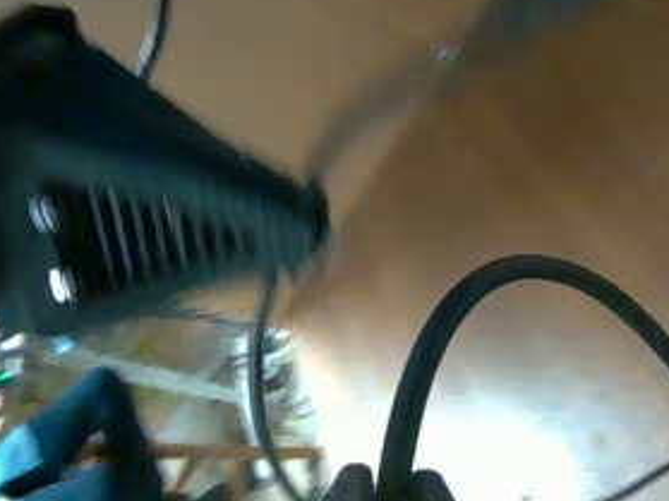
Query: The spot at (37, 121) — depth? Answer in metres.
Result: 0.178 meters
Query: Work out how far the spot at (221, 94) is from the spot at (281, 25). Answer in metres.
Result: 0.093 meters
Query: What's the depth of the spot at (406, 118) in this frame? Answer in metres.
Result: 0.871 meters
Query: For this image, determine the depth of the spot at (612, 478). Answer in metres.
Result: 0.506 meters
Query: I'd like the distance from the camera to the spot at (221, 94). Answer in metres.
Result: 0.795 meters
